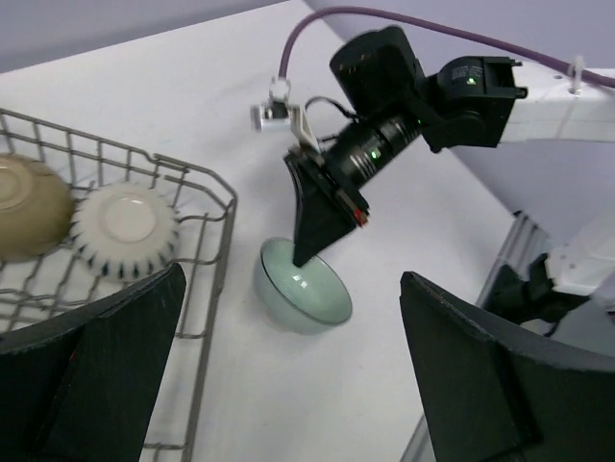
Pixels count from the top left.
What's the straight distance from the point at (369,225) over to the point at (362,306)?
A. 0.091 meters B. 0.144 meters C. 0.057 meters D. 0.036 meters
B. 0.144 meters
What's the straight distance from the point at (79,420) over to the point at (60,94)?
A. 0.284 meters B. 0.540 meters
B. 0.540 meters
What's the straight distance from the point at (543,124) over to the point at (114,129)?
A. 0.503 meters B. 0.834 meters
A. 0.503 meters
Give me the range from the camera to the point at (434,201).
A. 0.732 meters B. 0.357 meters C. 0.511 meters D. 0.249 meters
A. 0.732 meters
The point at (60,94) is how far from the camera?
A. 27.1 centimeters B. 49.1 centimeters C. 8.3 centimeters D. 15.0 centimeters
B. 49.1 centimeters
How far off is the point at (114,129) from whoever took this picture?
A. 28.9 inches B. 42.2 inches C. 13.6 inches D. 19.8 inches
D. 19.8 inches
